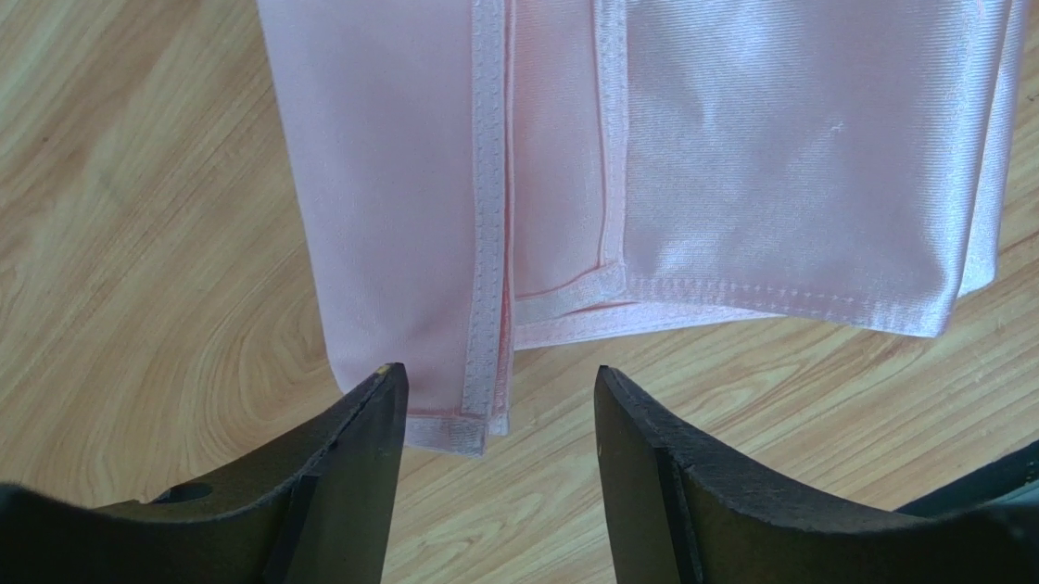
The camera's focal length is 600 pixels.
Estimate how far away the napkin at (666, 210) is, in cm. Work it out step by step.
Real size ≈ 18.4 cm
Edge pixels: (301, 210), (1001, 210)
Apparent size = 1001 − 301 = 700 px
Depth = focal length × real size ÷ apparent size = 600 × 18.4 ÷ 700 = 15.8 cm
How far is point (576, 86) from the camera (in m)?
0.144
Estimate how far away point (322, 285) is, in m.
0.164
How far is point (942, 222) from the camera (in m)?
0.139
